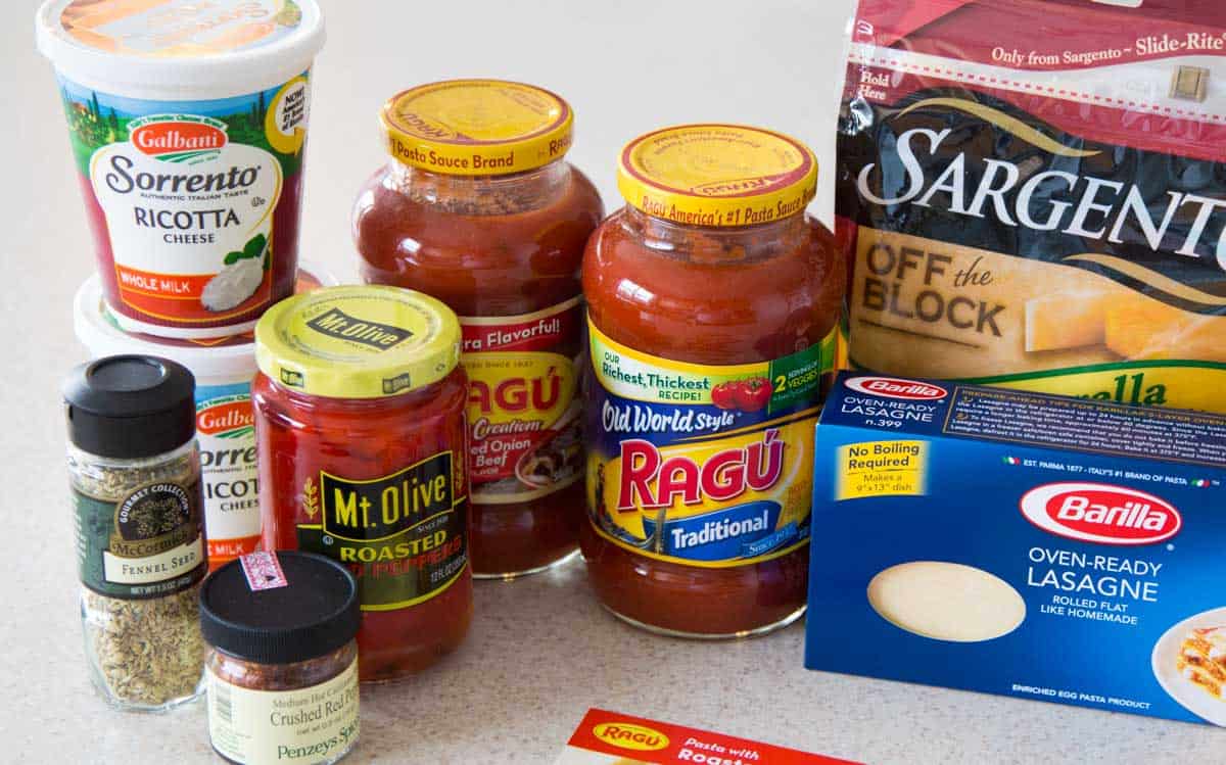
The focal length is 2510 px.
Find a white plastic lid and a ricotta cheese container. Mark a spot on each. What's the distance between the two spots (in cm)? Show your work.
White plastic lid: pixel (183, 352), depth ≈ 96.1 cm
Ricotta cheese container: pixel (214, 409), depth ≈ 97.7 cm
Difference in the image plane ≈ 2.4 cm
Depth difference = 97.7 − 96.1 = 1.6 cm
Distance = √(difference in the image plane² + depth difference²) = √(2.4² + 1.6²) = 2.9 cm
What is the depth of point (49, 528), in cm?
106.1
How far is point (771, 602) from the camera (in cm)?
99.3
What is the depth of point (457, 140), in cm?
96.7
